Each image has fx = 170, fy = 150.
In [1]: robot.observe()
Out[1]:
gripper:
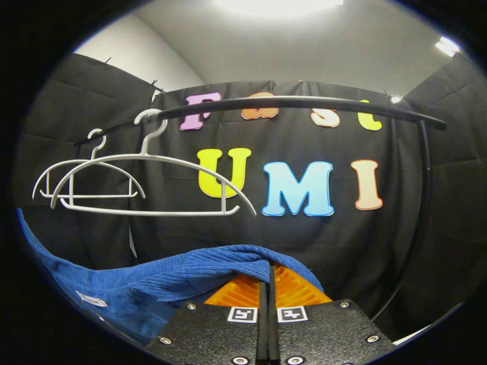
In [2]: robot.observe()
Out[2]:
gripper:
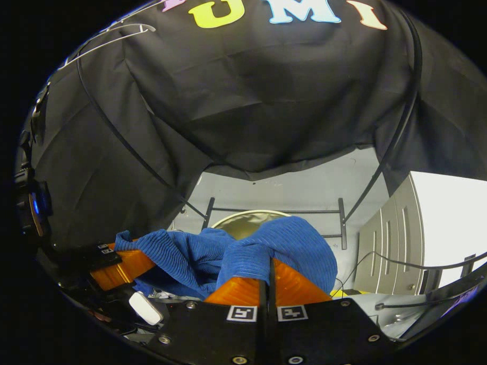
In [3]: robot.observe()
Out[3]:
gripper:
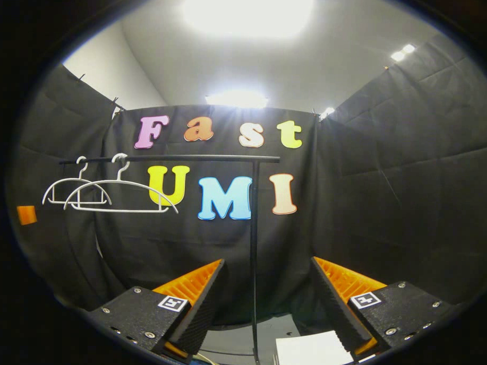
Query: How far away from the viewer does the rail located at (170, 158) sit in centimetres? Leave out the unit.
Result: 39.9
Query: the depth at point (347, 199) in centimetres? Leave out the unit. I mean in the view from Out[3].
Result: 77.7
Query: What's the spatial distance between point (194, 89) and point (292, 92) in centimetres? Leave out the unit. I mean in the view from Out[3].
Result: 172.2
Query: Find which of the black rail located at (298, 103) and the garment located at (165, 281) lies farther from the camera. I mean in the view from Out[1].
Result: black rail
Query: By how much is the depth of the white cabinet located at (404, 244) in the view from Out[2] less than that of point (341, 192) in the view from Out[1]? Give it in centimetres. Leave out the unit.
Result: 48.8
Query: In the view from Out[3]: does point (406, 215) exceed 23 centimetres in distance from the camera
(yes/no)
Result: yes
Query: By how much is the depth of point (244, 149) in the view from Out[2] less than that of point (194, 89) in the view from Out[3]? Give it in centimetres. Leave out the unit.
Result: 145.1
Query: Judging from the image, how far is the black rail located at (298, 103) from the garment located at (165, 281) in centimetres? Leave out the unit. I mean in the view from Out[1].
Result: 23.5
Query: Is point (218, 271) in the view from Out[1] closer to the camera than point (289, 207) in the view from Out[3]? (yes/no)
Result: yes
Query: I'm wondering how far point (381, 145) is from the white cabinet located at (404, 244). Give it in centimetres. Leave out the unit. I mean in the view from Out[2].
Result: 89.8
